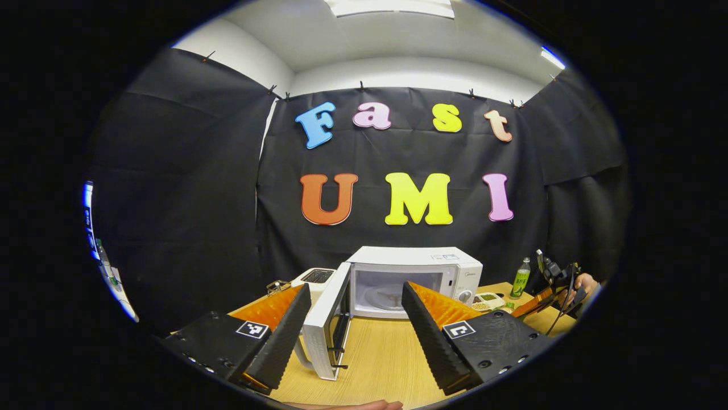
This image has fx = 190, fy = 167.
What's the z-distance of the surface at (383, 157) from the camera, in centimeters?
94
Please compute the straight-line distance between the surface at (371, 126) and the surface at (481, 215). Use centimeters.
84
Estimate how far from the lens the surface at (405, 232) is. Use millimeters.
887
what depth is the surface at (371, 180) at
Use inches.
37
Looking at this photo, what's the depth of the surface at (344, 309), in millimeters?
459
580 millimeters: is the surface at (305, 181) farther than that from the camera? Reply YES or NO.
YES
